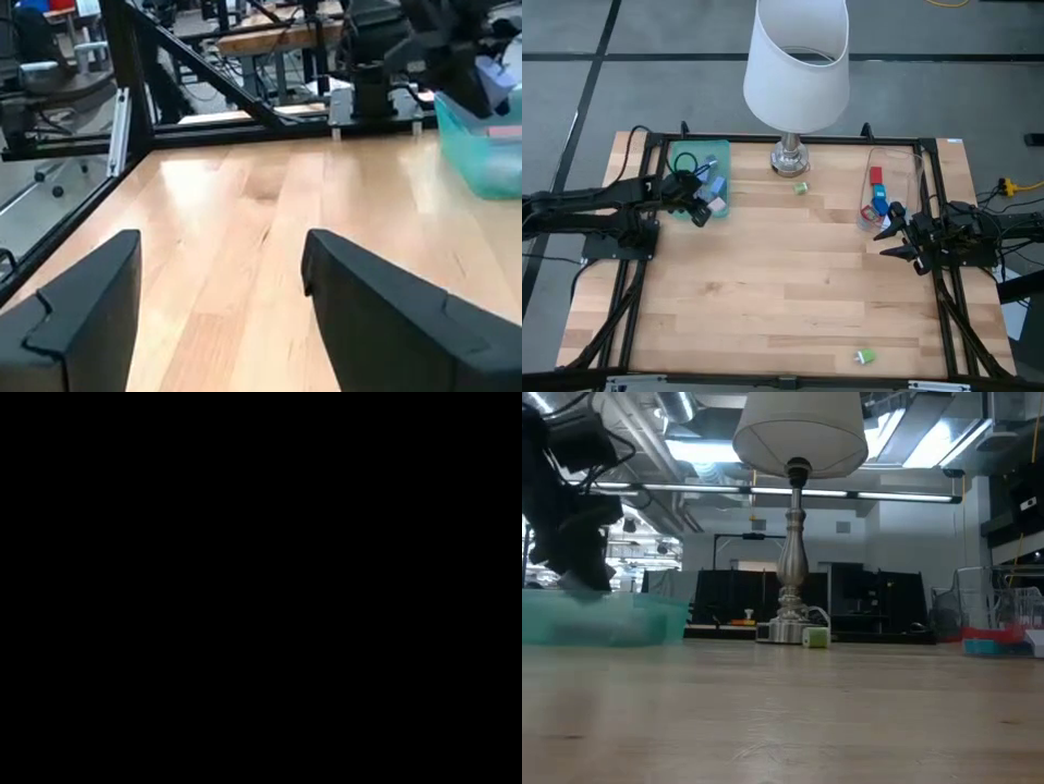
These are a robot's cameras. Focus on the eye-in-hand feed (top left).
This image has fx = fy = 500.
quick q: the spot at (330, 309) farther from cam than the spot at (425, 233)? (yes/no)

no

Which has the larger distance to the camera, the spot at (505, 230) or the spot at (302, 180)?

the spot at (302, 180)

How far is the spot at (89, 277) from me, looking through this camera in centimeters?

7.7cm

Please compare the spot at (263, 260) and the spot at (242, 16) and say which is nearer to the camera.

the spot at (263, 260)

